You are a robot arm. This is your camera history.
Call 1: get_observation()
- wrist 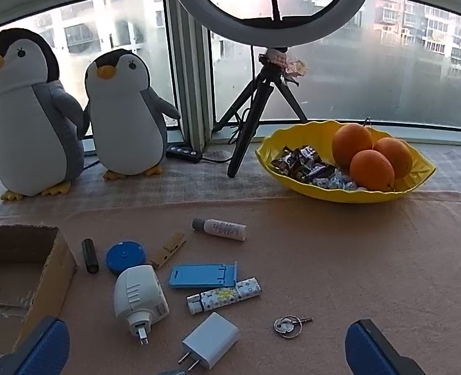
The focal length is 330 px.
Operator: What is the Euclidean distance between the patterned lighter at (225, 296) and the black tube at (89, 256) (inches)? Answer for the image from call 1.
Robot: Approximately 7 in.
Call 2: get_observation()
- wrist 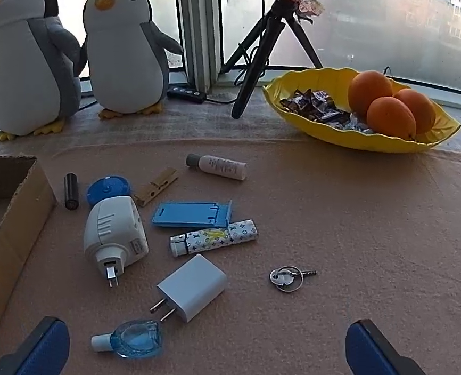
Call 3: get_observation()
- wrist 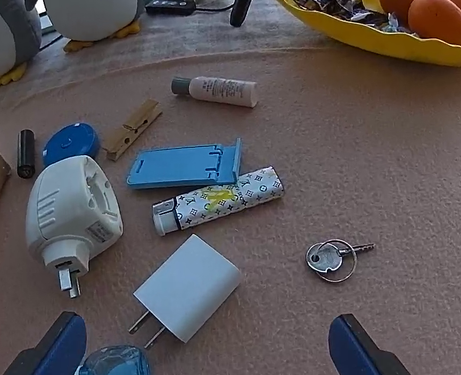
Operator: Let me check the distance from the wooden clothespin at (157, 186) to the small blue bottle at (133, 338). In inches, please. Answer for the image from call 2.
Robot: Approximately 7 in.
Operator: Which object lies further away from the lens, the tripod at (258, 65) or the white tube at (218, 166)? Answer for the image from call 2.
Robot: The tripod, by depth.
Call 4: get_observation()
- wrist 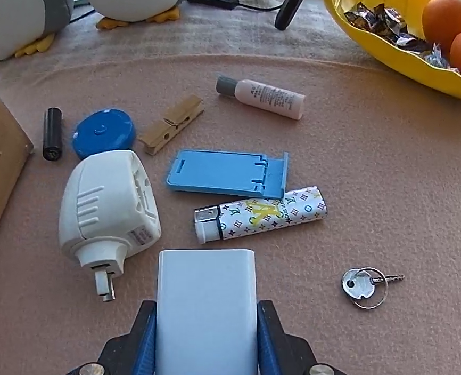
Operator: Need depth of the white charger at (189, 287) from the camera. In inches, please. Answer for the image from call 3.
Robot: That's 6 in.
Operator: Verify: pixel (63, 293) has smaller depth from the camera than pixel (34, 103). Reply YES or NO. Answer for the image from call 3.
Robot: YES.
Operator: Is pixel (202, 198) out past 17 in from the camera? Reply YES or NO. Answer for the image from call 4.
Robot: NO.
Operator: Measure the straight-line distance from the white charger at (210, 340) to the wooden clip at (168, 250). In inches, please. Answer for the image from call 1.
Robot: ~6 in
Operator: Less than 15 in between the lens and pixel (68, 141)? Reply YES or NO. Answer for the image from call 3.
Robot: YES.
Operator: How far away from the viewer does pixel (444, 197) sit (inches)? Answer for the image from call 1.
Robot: 20 in from the camera.
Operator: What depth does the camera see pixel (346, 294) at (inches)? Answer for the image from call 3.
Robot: Pixel (346, 294) sits about 7 in away.
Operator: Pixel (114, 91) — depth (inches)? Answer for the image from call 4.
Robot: The depth is 11 in.
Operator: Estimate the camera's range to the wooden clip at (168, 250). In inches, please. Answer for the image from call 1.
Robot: That's 16 in.
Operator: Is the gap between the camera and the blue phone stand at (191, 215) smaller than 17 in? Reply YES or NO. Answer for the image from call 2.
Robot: YES.
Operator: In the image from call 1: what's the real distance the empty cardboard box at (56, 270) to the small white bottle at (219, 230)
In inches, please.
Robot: I get 8 in.
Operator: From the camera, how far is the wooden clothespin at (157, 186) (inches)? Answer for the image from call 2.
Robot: Around 14 in.
